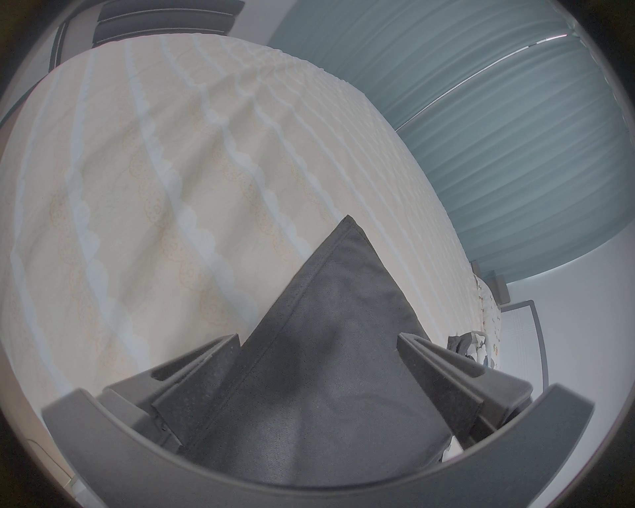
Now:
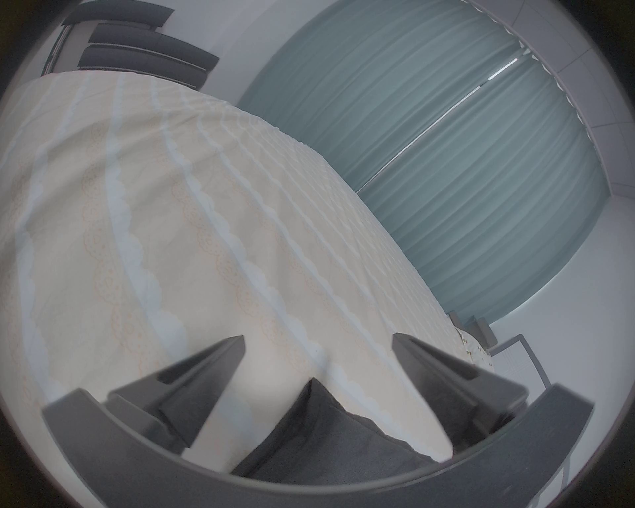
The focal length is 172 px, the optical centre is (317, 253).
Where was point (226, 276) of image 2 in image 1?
[329, 165]
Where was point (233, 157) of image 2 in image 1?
[309, 101]
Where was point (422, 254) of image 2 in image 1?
[454, 199]
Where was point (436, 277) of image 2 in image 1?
[464, 224]
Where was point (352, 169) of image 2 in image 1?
[392, 107]
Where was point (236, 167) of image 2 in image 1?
[313, 108]
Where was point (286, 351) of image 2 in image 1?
[357, 203]
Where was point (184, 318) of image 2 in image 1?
[318, 176]
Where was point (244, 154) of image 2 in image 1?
[313, 98]
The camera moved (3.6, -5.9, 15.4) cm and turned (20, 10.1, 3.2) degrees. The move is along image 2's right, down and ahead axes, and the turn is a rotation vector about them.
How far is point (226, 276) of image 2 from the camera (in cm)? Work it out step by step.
Match in image 1: (329, 165)
Lens distortion: too large to triangulate
Estimated depth ≈ 11.9 cm
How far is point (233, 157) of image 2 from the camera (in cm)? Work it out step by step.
Match in image 1: (309, 101)
Lens distortion: too large to triangulate
Estimated depth ≈ 23.0 cm
